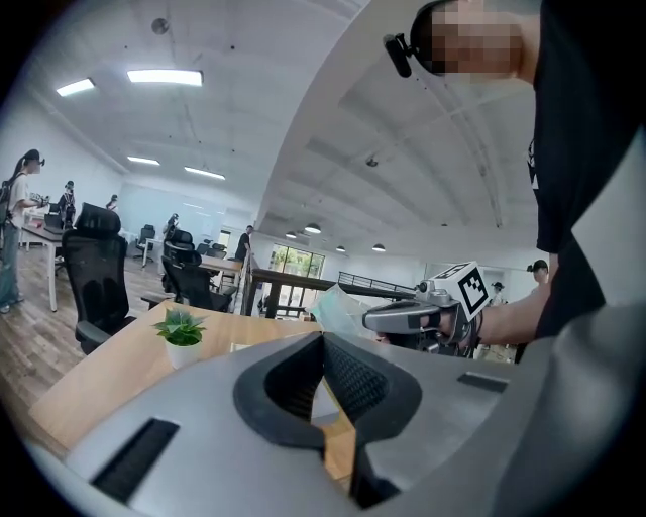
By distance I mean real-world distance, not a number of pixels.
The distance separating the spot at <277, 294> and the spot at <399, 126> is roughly 319.9 centimetres.
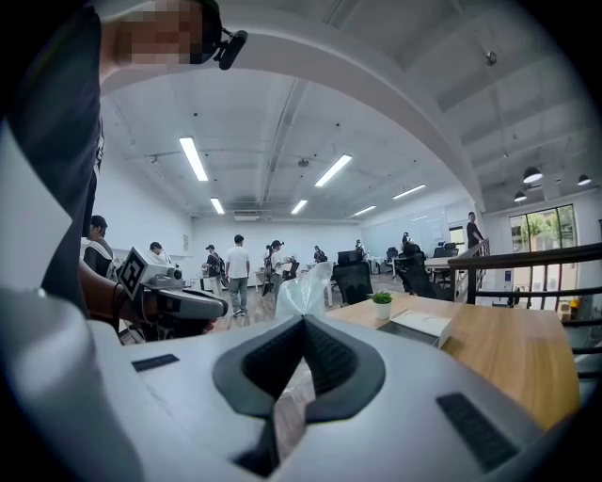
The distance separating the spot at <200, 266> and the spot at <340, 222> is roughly 607.0 centimetres.
